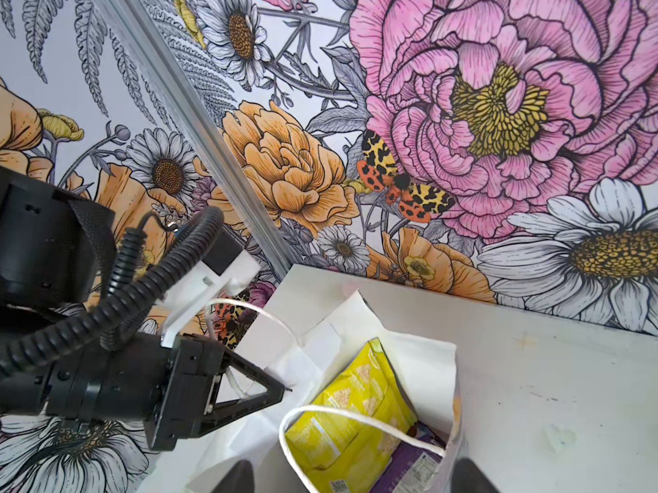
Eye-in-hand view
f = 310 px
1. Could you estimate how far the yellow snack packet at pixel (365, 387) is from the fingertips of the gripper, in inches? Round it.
9 inches
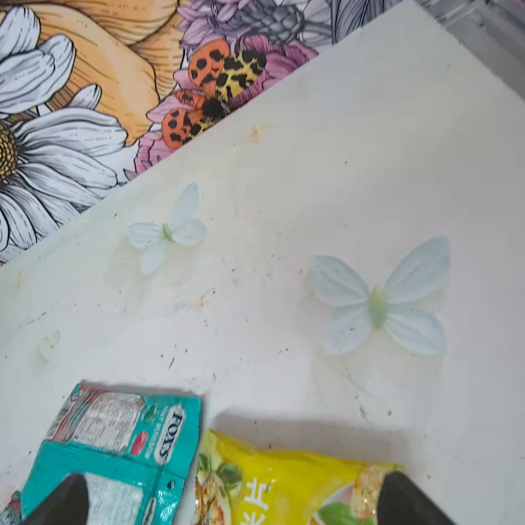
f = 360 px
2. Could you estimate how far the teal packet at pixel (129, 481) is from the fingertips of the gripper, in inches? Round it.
8 inches
